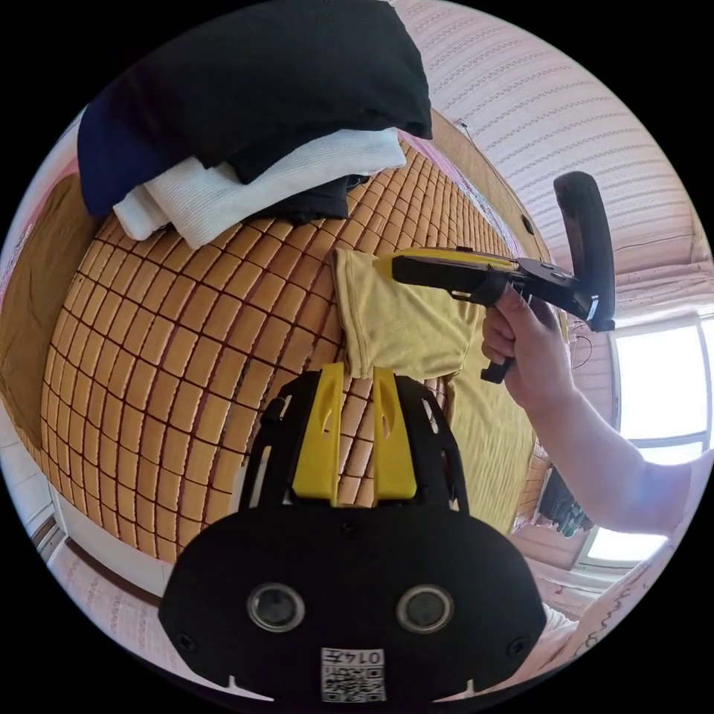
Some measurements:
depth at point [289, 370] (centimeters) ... 21.4
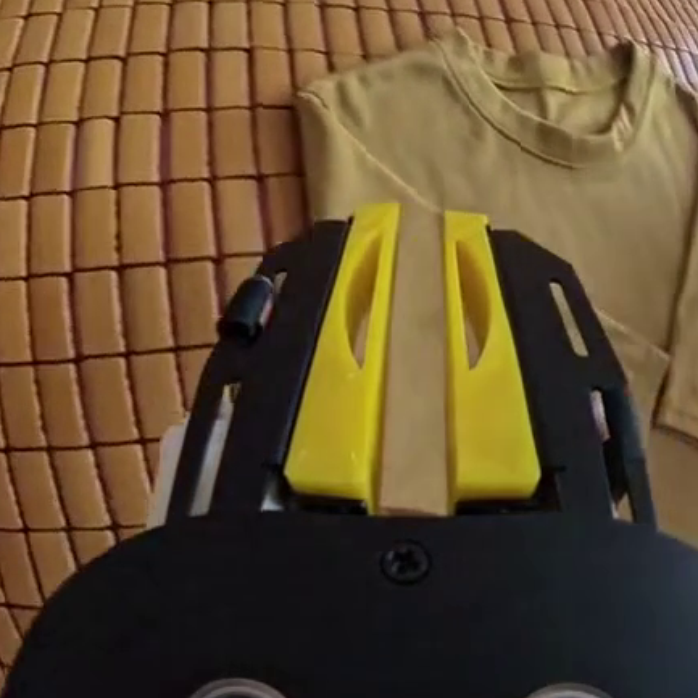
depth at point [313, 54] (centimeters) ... 26.6
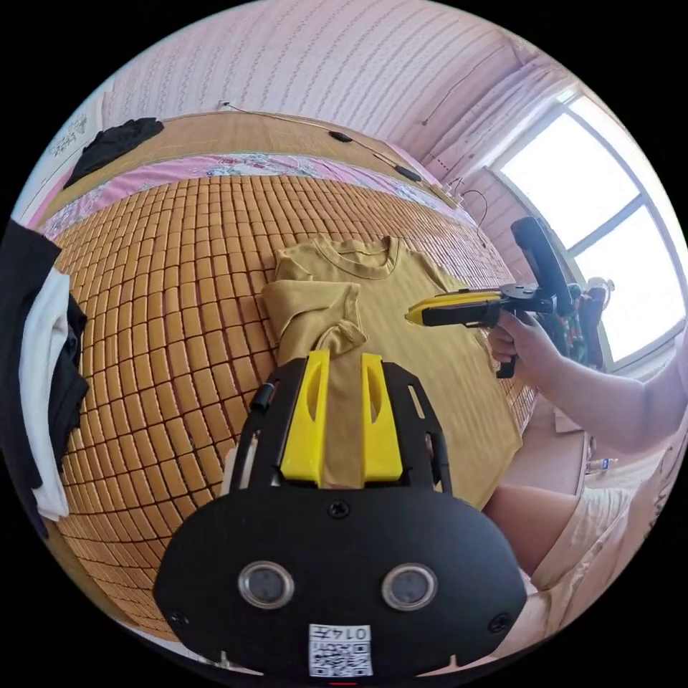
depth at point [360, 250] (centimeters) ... 41.9
